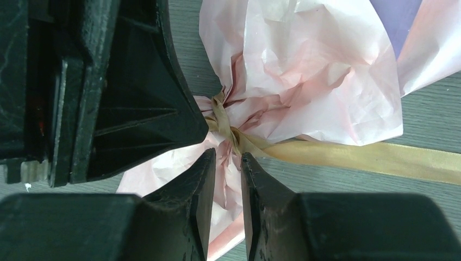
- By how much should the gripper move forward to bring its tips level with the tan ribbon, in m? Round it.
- 0.02 meters or so.
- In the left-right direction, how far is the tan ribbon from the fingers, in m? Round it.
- 0.13 meters to the right.
